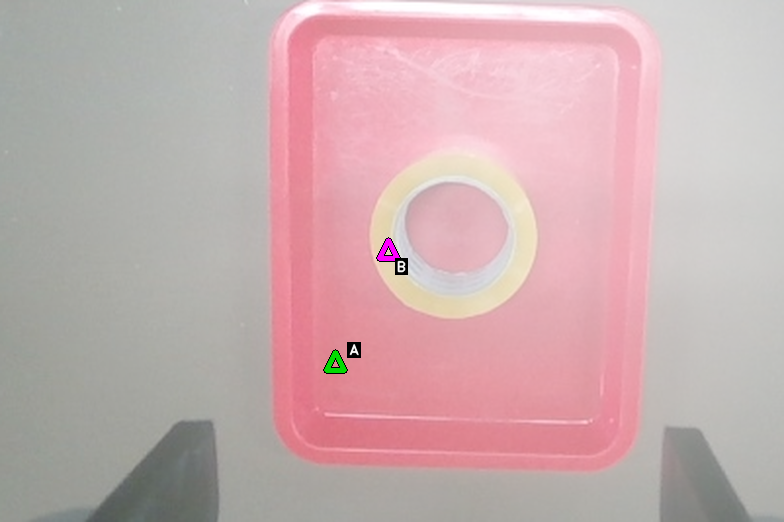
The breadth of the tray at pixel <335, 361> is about 26.4 cm.
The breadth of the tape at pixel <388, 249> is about 11.0 cm.
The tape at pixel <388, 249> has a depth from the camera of 50.5 cm.
